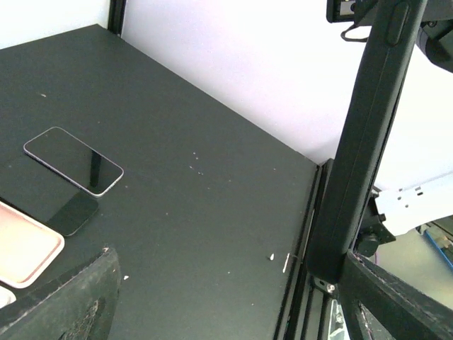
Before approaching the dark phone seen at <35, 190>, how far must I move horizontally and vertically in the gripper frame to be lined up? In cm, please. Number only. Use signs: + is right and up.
(-28.6, -12.8)
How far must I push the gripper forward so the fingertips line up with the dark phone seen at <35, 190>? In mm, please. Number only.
276
